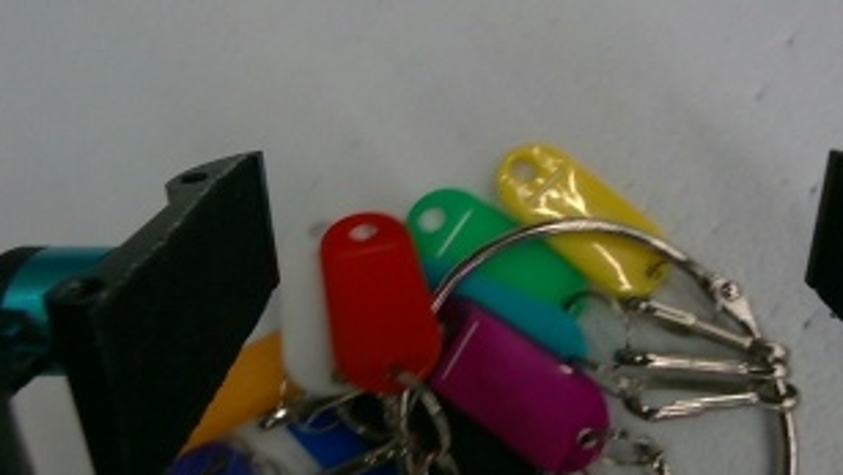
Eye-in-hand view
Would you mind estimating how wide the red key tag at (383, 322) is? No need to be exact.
2 centimetres wide.
